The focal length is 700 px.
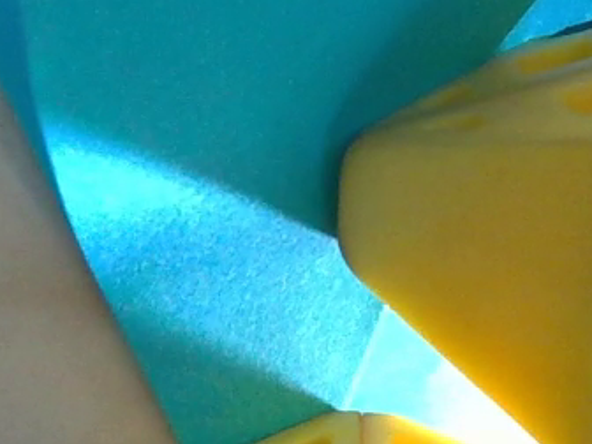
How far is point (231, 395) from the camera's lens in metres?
0.080

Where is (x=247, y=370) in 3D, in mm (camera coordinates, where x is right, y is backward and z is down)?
(-5, -80, 17)

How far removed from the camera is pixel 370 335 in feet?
0.302

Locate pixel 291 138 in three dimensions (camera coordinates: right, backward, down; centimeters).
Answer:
(0.0, -7.3, -0.9)

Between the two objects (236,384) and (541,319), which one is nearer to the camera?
(541,319)

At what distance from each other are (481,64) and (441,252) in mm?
31

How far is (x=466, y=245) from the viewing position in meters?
0.064

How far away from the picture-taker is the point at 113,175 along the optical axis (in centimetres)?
6.3

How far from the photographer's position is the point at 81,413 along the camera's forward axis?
7.0cm

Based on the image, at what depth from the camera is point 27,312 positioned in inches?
2.49

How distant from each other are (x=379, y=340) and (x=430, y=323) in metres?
0.024

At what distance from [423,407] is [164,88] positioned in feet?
0.217

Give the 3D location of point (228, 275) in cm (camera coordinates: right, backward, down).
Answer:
(-0.7, -7.4, 0.6)

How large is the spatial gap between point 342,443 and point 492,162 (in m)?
0.040

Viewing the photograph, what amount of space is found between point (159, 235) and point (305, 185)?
1.8cm

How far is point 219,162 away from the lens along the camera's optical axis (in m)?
0.069

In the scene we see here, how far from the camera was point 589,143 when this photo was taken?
0.052 meters

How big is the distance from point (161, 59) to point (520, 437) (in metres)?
0.103

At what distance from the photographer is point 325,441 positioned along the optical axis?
83 millimetres
